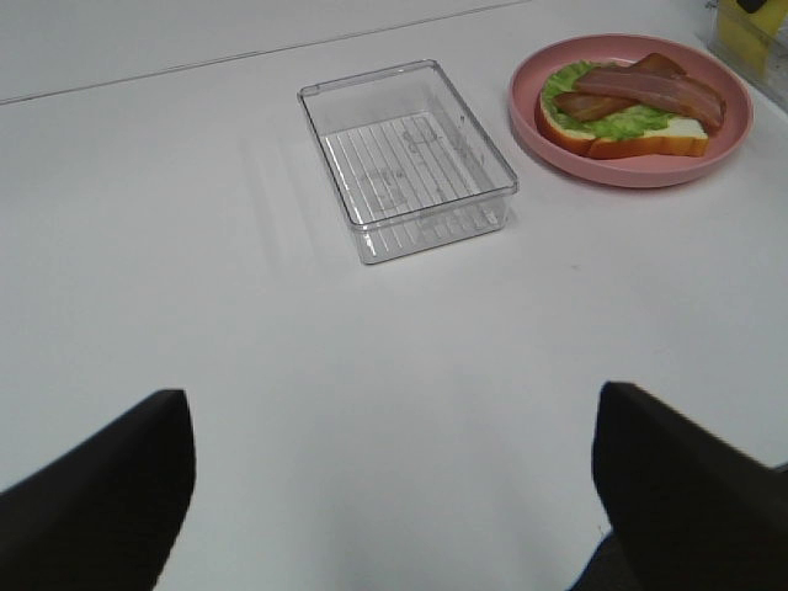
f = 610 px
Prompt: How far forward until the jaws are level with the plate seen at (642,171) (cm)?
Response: 38.3 cm in the pointing direction.

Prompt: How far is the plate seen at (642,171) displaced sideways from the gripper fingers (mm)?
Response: Around 207 mm right.

